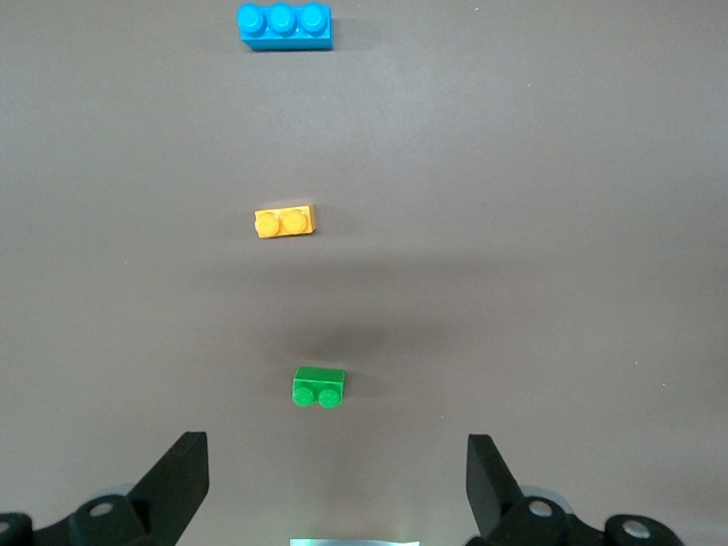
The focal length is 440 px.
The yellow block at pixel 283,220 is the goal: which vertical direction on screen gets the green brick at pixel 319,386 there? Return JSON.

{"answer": "up"}

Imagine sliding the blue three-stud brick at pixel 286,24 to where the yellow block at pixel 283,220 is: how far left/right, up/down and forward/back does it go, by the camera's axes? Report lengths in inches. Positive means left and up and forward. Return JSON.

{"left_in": 0.6, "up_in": -7.3, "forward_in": 2.8}

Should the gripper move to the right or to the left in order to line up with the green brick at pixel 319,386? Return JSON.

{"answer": "left"}

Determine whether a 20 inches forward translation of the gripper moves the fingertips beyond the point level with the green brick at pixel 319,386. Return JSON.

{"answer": true}

